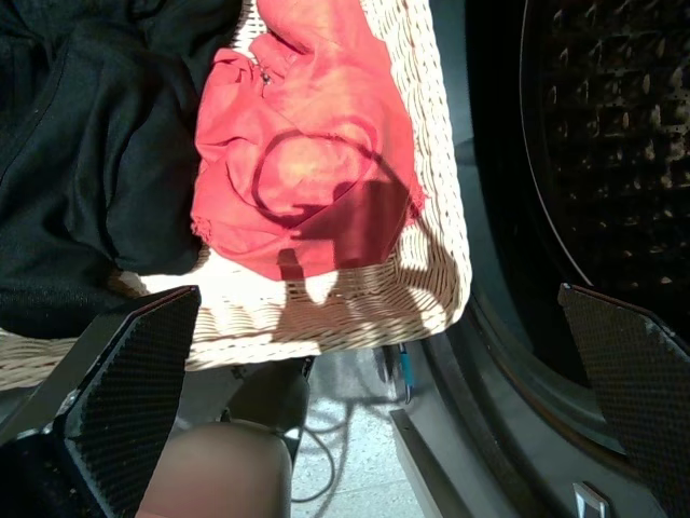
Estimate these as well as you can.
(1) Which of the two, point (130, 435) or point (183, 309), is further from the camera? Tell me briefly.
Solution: Point (183, 309) is more distant.
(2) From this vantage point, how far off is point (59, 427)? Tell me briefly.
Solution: Its depth is about 5.9cm.
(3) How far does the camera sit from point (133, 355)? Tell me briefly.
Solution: Around 7.7cm.
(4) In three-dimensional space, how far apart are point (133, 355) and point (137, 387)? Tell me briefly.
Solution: Around 0.7cm, point to point.
